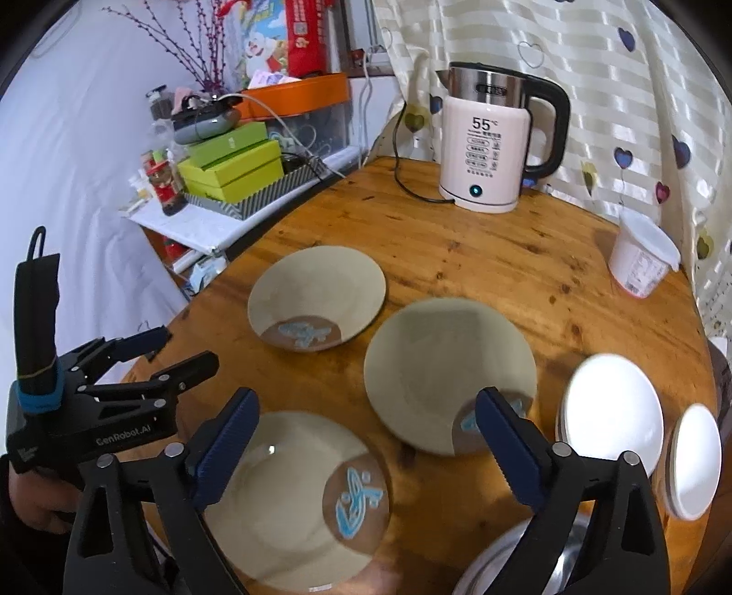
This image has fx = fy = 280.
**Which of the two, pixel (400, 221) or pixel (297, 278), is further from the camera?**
pixel (400, 221)

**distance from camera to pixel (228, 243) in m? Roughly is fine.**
around 0.44 metres

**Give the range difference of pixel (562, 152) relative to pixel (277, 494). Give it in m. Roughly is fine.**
around 0.13 metres

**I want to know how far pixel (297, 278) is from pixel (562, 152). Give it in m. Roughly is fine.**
around 0.44 metres

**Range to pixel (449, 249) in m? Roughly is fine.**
around 0.35 metres

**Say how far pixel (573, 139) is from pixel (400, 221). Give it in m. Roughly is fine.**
around 0.40 metres

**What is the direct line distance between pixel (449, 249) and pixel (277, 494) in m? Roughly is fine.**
around 0.33 metres

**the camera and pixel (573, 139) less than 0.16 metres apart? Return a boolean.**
false

